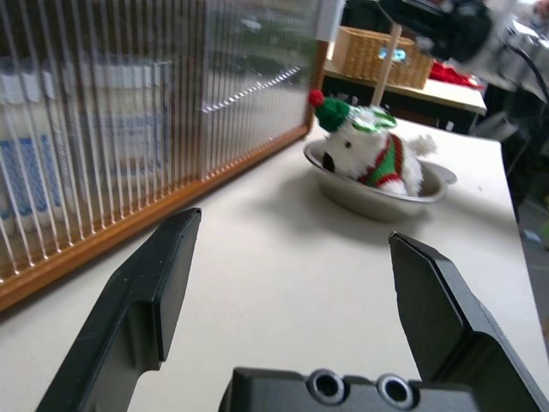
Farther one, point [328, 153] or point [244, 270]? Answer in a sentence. It's point [328, 153].
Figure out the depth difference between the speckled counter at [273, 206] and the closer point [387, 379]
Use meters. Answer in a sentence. I don't see a speckled counter.
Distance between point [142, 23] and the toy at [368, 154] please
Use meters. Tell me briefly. Approximately 0.219 m.
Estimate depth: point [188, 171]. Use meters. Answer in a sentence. The depth is 0.299 m.
